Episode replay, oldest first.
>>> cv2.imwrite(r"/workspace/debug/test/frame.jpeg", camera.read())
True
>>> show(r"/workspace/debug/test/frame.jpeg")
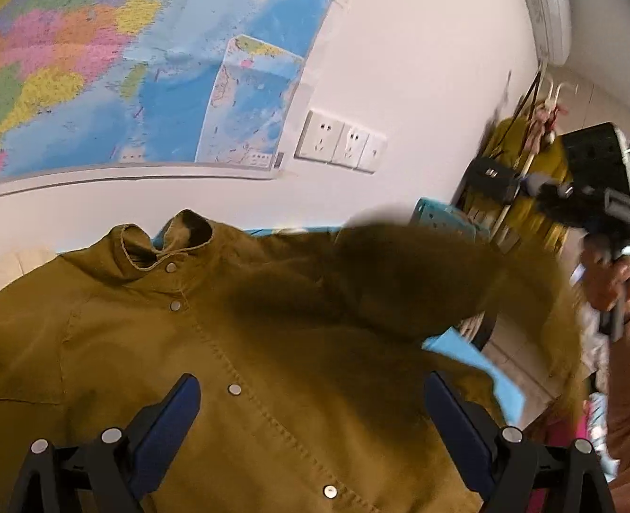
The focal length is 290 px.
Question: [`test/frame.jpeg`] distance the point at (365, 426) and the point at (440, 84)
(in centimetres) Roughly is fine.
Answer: 78 centimeters

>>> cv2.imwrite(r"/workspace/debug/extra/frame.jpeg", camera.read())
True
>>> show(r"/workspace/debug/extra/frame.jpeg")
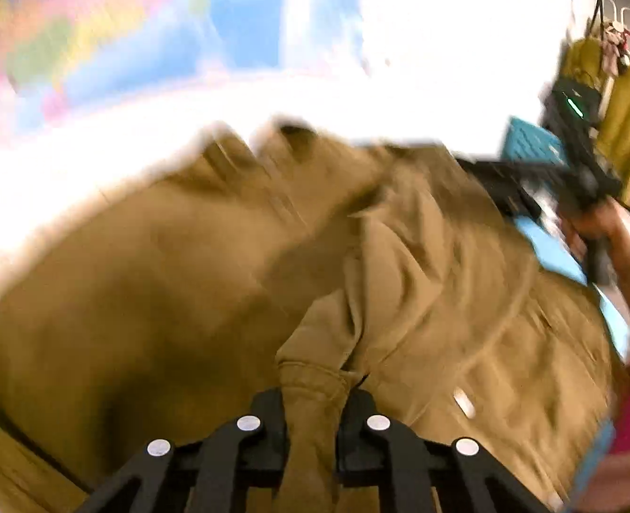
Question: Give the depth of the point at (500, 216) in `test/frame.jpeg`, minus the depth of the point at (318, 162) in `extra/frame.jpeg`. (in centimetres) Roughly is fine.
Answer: 64 centimeters

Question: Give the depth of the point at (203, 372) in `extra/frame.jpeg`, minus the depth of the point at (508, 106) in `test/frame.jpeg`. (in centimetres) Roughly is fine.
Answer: -87 centimeters

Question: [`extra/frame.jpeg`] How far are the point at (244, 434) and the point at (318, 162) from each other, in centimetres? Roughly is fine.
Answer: 31 centimeters

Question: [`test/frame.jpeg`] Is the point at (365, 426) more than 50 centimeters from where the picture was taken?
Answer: nope

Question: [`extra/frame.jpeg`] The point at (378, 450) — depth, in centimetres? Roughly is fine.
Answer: 6 centimeters

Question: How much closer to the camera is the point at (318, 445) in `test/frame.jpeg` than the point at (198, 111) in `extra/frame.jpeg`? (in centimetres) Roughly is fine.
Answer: 10 centimeters

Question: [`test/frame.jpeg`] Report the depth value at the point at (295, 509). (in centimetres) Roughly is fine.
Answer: 14 centimeters

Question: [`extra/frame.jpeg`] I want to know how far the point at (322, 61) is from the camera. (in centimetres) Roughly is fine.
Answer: 33 centimeters

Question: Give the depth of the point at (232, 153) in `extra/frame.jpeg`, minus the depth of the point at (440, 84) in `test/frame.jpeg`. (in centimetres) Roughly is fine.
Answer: -35 centimeters

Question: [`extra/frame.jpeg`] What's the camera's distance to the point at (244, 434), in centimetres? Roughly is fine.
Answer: 6 centimeters

